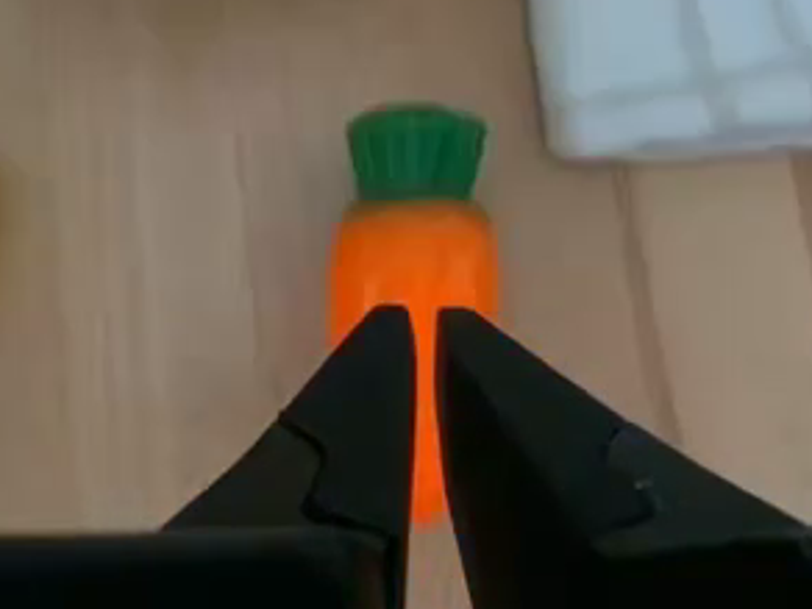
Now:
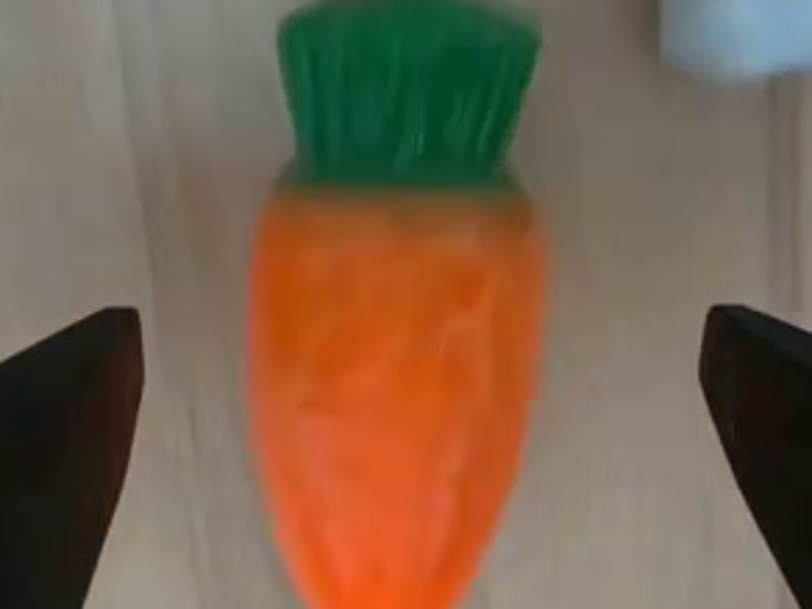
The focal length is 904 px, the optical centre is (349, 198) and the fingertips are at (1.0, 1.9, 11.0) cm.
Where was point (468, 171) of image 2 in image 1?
[453, 190]
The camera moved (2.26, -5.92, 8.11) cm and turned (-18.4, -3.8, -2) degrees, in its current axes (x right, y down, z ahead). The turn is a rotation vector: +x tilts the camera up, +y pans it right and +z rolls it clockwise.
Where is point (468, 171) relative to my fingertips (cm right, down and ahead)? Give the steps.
Match in image 1: (453, 190)
Lens distortion: small
Corrected for the turn = (453, 190) rotated by (18.4, 3.8, 2) degrees = (528, -108)
Shift in y = -108 - 171 = -279 px
Pixels from centre = -108 - 198 = -306 px
Depth = (focal length × move down - pixels from centre × move ahead) / shift = (904 × (-5.92) - (-306) × 8.11) / (-279) = (-5351.68 - (-2481.66)) / (-279) = -2870.02 / (-279) = 10.3 cm
Right of the camera = (x - centre x) × depth / focal length = (468 - 349) × 10.3 / 904 = 1.4 cm
Down from the camera = (y - centre y) × depth / focal length = (171 - 198) × 10.3 / 904 = -0.3 cm
From the fingertips = (right, down, depth) - fingertips = (1.4, -0.3, 10.3) - (1.0, 1.9, 11.0) = (0.4, -2.2, -0.7) cm
Would the fingertips close on that exact spot? no
